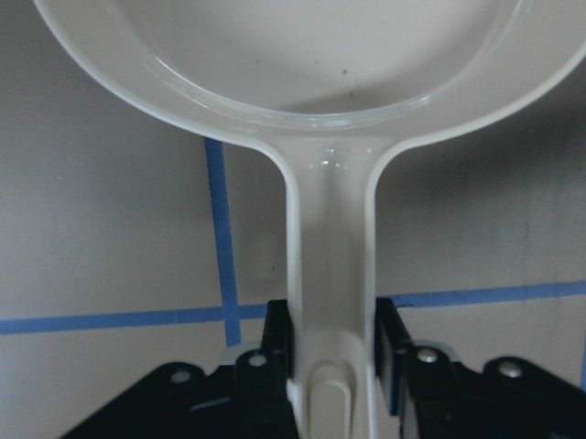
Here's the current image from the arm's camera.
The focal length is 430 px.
Distance of point <397, 233> relative to point <515, 192> in centimetres?
=> 7.4
Straight-line distance, point <147, 37> to point <249, 127> in centimetres?
=> 6.6
distance from camera to point <257, 98> in centimetres?
=> 19.5
Distance of point <397, 233> from the lens in centimetres?
=> 26.1
